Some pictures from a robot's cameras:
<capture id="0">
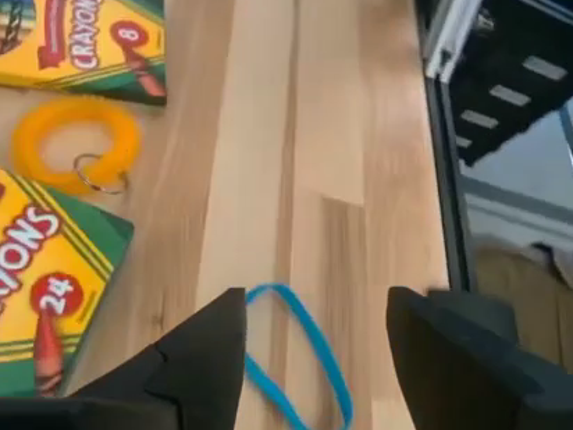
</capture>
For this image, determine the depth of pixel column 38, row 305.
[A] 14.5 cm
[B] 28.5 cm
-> A
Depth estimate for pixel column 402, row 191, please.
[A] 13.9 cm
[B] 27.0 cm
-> B
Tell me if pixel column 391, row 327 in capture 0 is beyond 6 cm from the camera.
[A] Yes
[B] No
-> A
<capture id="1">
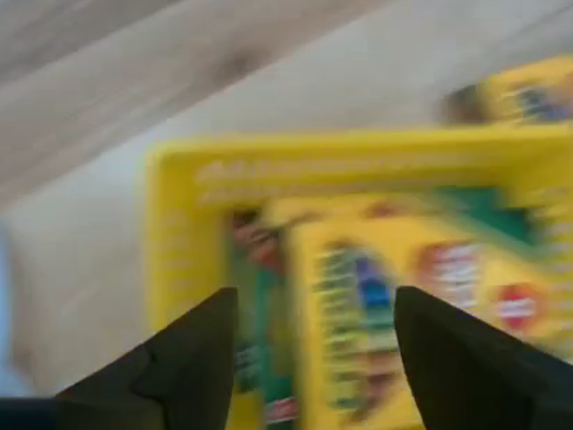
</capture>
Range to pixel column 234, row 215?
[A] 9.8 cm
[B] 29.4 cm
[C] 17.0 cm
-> C
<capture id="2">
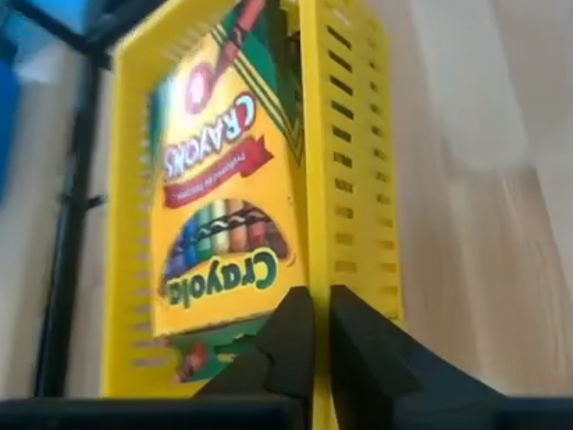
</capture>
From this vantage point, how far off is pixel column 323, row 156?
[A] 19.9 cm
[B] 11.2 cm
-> B
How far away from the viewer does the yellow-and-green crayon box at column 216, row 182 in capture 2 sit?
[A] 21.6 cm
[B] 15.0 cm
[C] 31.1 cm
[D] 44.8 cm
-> B
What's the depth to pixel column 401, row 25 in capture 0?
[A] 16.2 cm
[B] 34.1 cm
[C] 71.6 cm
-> B
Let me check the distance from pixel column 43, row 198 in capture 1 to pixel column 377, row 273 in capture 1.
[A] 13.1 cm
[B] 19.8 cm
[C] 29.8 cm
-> A
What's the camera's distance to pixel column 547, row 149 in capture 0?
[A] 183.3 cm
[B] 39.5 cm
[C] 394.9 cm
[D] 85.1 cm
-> A
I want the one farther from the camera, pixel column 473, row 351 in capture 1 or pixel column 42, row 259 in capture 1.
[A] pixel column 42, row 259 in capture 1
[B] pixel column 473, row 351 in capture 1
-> A
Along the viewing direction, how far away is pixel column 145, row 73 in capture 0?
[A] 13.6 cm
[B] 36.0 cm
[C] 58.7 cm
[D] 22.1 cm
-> D
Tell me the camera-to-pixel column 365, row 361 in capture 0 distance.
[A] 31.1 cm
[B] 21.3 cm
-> B
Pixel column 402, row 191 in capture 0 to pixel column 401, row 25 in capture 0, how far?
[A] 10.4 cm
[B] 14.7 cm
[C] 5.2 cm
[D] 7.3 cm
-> B
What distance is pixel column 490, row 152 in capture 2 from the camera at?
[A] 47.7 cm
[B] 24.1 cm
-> B
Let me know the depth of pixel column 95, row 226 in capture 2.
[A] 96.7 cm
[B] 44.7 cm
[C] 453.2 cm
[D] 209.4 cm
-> B
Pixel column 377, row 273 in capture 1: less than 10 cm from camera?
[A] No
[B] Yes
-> A
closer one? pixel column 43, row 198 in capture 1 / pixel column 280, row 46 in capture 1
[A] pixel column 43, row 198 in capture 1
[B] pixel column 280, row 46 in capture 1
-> A
